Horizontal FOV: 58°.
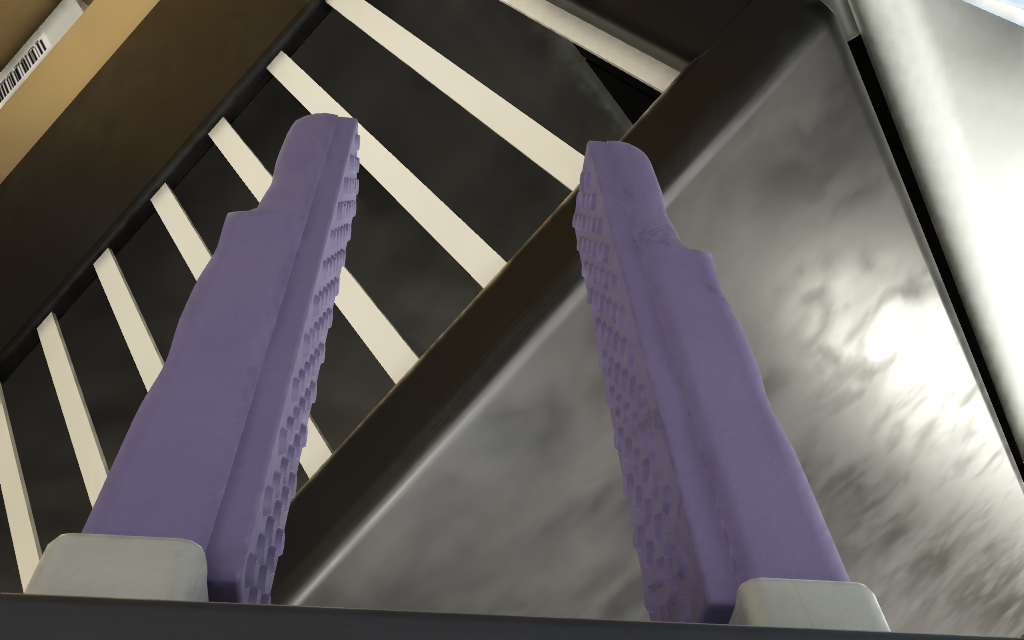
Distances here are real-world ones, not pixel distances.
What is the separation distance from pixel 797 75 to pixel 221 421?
21.5 cm

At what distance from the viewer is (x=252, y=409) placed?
0.309 feet

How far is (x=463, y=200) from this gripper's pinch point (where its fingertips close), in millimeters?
576

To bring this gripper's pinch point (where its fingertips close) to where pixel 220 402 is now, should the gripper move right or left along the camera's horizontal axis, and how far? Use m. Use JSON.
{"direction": "left", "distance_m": 0.022}

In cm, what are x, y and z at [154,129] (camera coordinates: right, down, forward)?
(-17.9, -9.5, 46.0)

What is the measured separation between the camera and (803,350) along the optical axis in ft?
1.121

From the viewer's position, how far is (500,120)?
326mm

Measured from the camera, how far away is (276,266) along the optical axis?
115 mm

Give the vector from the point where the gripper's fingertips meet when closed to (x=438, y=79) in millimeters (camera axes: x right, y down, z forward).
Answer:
(-21, -67, 191)

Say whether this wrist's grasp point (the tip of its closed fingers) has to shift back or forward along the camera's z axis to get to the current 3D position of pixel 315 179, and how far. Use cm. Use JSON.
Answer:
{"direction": "back", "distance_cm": 2.9}

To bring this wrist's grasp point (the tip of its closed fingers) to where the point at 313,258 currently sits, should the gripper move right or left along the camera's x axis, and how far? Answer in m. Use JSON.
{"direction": "left", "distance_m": 0.018}

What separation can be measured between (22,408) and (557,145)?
0.495 m

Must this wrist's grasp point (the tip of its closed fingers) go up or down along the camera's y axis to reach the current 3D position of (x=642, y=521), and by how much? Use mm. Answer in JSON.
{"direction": "down", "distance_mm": 49}

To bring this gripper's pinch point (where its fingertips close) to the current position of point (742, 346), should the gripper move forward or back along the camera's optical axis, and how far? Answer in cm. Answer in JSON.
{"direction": "back", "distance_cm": 5.3}

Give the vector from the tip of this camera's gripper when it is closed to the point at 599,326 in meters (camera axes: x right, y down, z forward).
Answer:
(0.020, 0.028, -0.030)

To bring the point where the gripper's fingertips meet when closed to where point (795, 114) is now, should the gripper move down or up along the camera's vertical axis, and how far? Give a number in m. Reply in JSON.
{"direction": "up", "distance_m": 0.033}

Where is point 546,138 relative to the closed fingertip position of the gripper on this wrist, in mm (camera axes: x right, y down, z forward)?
(19, -34, 143)

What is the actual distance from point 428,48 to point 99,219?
19.5 centimetres

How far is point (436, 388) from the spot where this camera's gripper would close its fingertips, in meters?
0.112

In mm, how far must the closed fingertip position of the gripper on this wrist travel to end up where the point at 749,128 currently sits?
123
